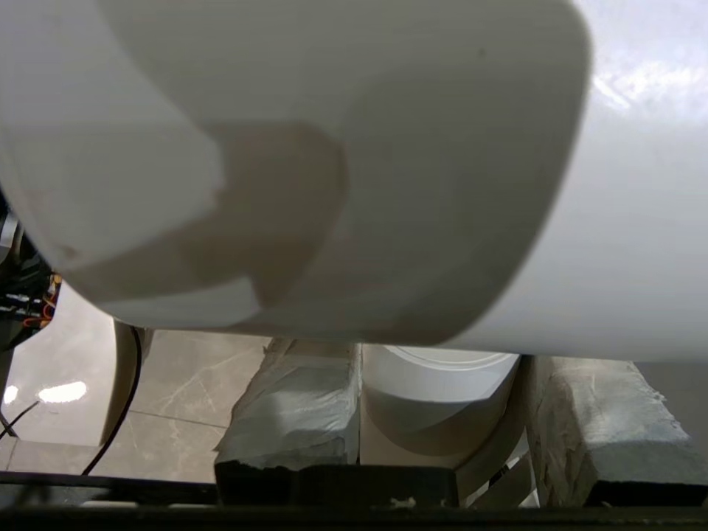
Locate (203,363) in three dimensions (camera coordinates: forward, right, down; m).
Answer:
(1.095, -0.335, 0.219)

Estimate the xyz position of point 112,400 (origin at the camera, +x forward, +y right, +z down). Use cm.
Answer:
(83.6, -40.7, 22.8)

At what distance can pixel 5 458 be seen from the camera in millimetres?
862

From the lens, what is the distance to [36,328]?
0.786 meters

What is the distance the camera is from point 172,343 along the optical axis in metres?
1.068

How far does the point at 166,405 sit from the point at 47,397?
32.0cm

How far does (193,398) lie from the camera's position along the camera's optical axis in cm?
110.7

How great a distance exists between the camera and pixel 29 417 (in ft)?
2.624

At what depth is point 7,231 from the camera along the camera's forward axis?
2.406 ft

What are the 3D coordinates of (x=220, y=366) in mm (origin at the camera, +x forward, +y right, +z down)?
(1109, -300, 231)

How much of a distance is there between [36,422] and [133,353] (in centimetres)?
17.2

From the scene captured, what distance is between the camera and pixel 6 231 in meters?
0.733

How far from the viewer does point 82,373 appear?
805 mm

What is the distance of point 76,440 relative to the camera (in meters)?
0.832

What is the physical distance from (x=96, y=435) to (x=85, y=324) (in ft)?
0.653
